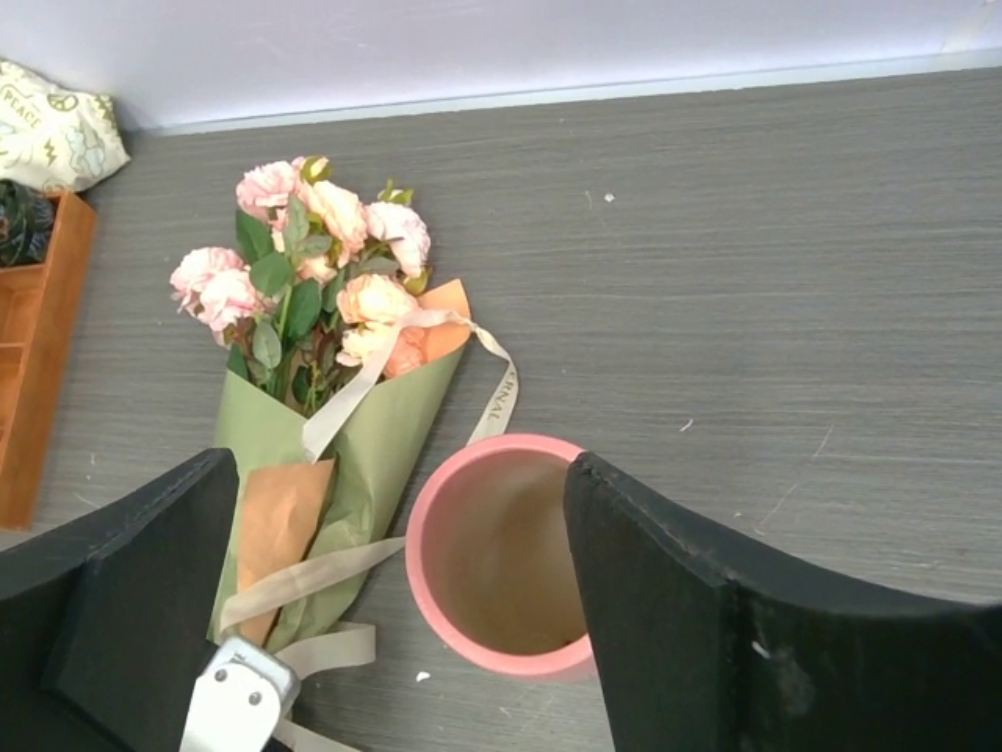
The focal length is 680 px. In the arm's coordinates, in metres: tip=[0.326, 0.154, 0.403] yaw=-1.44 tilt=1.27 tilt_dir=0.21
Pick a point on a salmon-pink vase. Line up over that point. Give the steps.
Salmon-pink vase: at (492, 580)
Where the gripper would land: (504, 565)
Gap right in the image: about -0.006 m
Gap up in the image: about -0.007 m
Image right, in the arm's axes = (cos(yaw), sin(yaw)) = (cos(-1.44), sin(-1.44)) = (0.130, -0.991)
Image up, in the arm's axes = (-sin(yaw), cos(yaw)) = (0.991, 0.130)
Move = gap right * image right + gap up * image up = -0.006 * (0.130, -0.991) + (-0.007) * (0.991, 0.130) = (-0.008, 0.005) m
Target = tip + move = (0.326, 0.154) + (-0.008, 0.005) = (0.318, 0.159) m
Length of the move = sqrt((-0.008)^2 + 0.005^2) = 0.009 m
Lined up before the move (within 0.02 m)? 0.009 < 0.02, so yes
